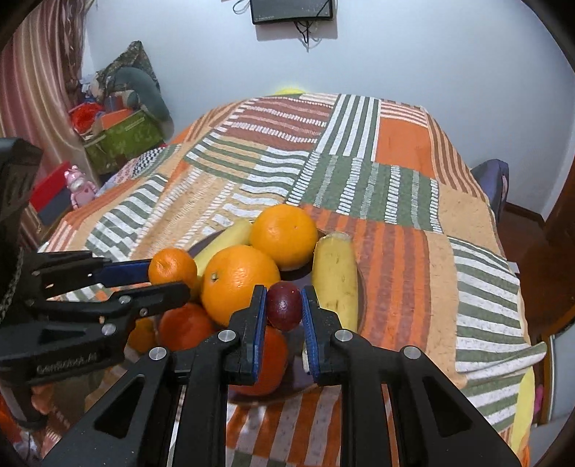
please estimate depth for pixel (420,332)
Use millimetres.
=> 155 mm
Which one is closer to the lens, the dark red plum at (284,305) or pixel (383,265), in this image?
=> the dark red plum at (284,305)
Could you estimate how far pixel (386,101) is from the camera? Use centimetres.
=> 46.7 cm
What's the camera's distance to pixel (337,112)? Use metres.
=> 0.434 m
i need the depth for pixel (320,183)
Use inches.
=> 12.7 in
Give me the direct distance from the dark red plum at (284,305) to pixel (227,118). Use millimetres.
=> 433 mm
